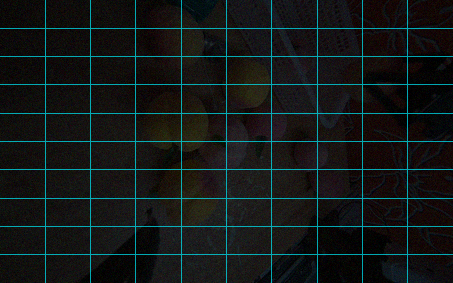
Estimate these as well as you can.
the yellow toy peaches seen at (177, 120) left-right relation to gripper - Left.
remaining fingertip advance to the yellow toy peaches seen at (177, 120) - 10.3 cm.
